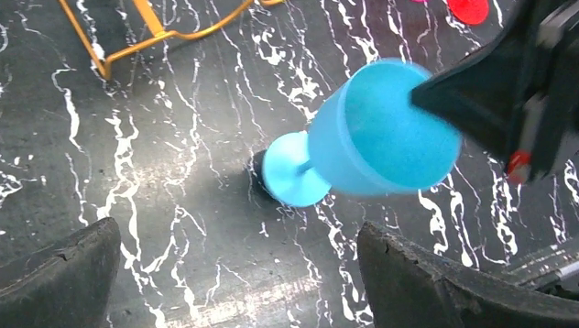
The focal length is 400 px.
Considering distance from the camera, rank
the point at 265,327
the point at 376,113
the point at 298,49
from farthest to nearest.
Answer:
the point at 298,49, the point at 265,327, the point at 376,113

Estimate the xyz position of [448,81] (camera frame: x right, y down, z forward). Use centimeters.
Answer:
(9.0, -4.7, 23.9)

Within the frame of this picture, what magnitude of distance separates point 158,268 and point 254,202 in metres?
0.118

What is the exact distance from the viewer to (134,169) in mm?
372

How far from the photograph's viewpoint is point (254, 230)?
40.9 cm

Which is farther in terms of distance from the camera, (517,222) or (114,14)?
(517,222)

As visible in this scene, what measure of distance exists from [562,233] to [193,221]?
51.8 centimetres

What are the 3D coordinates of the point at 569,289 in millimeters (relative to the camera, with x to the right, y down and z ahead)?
(362, 163, 547)

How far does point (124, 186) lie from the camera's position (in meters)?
0.365

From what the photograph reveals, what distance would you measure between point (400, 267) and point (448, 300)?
0.081ft

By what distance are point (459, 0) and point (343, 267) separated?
42.0 cm

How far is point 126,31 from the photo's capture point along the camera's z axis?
15.59 inches

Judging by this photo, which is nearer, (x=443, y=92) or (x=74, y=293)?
(x=74, y=293)

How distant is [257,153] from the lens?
428 mm

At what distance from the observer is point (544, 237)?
574mm

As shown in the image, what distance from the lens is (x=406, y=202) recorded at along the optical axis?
49.2 cm

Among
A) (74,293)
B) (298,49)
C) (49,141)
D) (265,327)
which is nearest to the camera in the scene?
(74,293)

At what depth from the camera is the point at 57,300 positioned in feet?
0.299

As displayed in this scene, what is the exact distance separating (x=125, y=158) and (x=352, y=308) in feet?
0.943

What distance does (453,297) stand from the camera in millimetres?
85

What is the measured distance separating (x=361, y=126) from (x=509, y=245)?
0.361 meters

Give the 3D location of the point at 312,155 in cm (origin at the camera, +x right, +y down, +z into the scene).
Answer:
(1.5, -0.6, 27.2)
